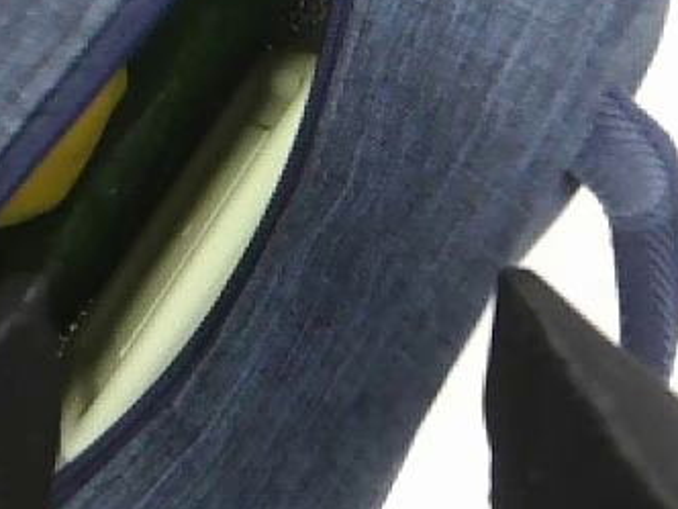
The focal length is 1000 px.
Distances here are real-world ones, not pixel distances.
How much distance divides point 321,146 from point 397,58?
0.02 metres

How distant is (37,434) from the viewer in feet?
0.35

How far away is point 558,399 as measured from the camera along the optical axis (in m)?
0.10

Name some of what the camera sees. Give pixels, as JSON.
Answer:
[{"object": "lemon", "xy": [74, 156]}, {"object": "lunch box", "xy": [199, 219]}, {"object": "dark cucumber", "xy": [211, 76]}]

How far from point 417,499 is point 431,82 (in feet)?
0.73

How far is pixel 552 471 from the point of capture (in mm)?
99

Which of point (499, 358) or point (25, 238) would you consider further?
point (25, 238)

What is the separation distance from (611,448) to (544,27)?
80mm

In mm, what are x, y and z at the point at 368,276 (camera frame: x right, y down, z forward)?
(5, 3, 157)

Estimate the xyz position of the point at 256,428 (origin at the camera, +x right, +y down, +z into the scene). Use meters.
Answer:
(-0.013, 0.027, 0.162)

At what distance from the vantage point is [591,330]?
10.4cm

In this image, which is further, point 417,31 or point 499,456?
point 417,31

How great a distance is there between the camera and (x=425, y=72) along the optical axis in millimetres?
148

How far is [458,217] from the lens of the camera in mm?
152

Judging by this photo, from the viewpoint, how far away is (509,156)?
0.490 feet

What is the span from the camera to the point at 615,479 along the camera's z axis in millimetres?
84

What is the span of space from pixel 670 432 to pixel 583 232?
26.4 centimetres

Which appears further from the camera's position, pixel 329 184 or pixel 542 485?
pixel 329 184
